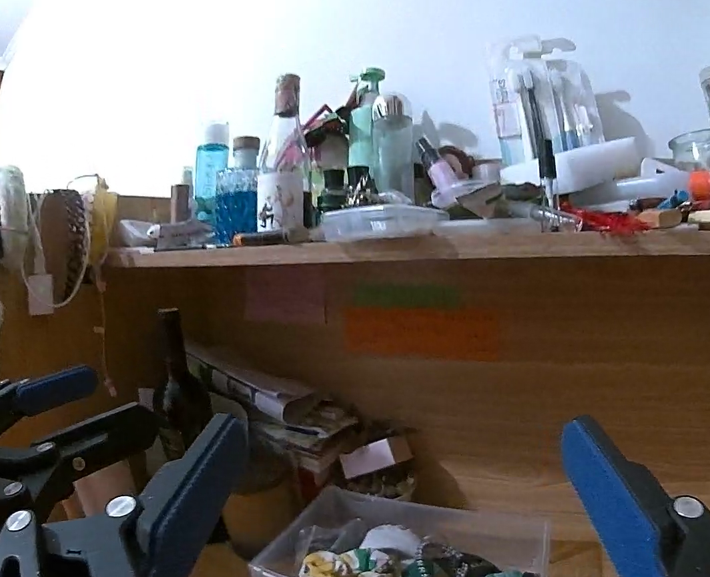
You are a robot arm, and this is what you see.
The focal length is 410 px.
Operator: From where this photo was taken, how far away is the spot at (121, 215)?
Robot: 47.2 centimetres
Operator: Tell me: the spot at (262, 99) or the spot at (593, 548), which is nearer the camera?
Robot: the spot at (593, 548)
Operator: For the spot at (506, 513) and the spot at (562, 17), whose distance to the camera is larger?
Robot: the spot at (506, 513)
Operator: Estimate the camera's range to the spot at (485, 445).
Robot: 47.0 centimetres
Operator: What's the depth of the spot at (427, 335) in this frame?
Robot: 49.2 centimetres
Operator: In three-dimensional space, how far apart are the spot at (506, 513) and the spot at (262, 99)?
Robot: 70.2 centimetres
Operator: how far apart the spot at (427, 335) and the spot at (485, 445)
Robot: 15.8 centimetres
